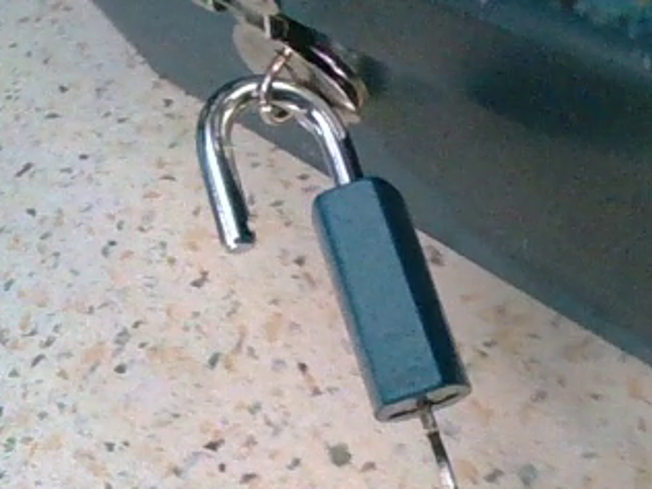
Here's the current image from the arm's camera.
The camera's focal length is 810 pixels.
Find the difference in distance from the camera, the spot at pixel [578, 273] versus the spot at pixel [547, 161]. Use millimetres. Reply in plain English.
Around 21 mm, I think.

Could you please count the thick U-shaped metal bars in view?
There is one thick U-shaped metal bar in view.

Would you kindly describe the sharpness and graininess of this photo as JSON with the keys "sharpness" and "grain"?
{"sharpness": "somewhat soft", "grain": "noticeable"}

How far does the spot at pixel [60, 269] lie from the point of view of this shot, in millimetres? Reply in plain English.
172 mm, roughly.

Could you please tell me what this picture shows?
The picture shows an open padlock with a blue body and a shiny shackle, with a key in its base, lying over a pale speckled surface beside a dark grey area.

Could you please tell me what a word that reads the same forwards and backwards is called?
Such a word is called a palindrome.

